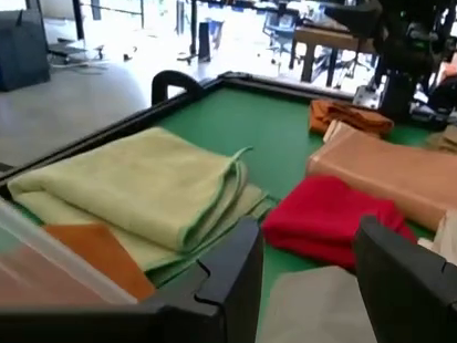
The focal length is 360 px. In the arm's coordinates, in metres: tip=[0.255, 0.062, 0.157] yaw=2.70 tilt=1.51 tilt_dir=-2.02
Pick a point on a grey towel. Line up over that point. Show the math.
Grey towel: pixel (320, 324)
Spot straight below the gripper: below the picture
Offset right in the picture: about 0.031 m
Offset up in the picture: about 0.068 m
Picture right, in the arm's axes = (cos(yaw), sin(yaw)) = (cos(2.70), sin(2.70)) = (-0.904, 0.427)
Picture up, in the arm's axes = (-sin(yaw), cos(yaw)) = (-0.427, -0.904)
Move = offset right * picture right + offset up * picture up = 0.031 * (-0.904, 0.427) + 0.068 * (-0.427, -0.904) = (-0.057, -0.048) m
Goal = tip + move = (0.255, 0.062) + (-0.057, -0.048) = (0.198, 0.014) m
Distance to move = sqrt((-0.057)^2 + (-0.048)^2) = 0.075 m
Lined up to begin with (within 0.02 m)? 0.075 >= 0.02, so no
